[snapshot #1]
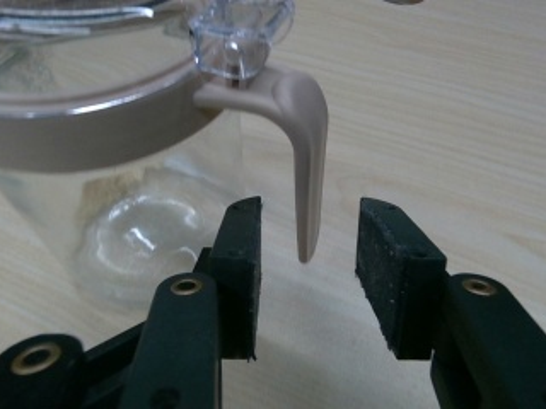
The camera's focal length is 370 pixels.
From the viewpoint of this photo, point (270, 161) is twenty centimetres away.
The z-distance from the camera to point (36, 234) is seventeen centimetres.
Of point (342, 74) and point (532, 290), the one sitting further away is point (342, 74).
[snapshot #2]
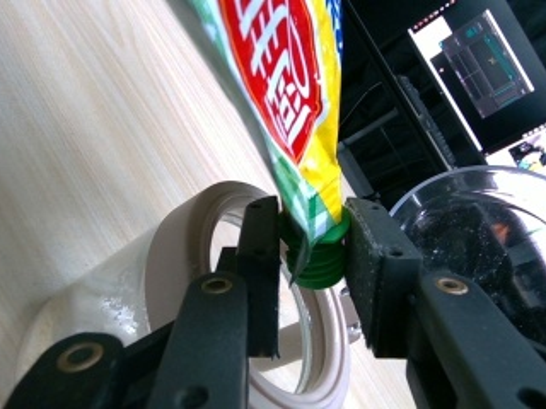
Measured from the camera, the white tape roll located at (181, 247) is nine centimetres away.
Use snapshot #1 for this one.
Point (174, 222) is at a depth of seventeen centimetres.
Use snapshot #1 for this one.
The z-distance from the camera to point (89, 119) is eight centimetres.
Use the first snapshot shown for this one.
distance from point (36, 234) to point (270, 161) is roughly twelve centimetres
